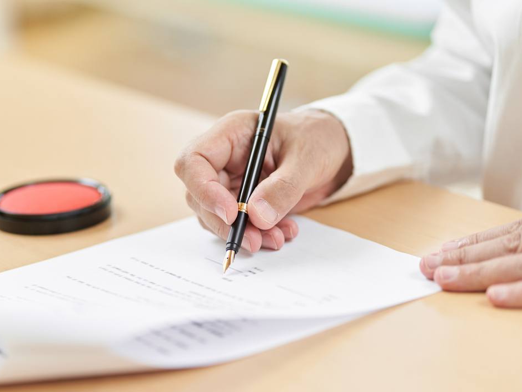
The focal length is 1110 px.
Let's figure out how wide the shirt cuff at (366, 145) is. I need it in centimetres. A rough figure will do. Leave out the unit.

7

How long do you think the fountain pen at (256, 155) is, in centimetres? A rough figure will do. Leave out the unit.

14

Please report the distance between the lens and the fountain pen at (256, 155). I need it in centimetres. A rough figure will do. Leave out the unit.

68

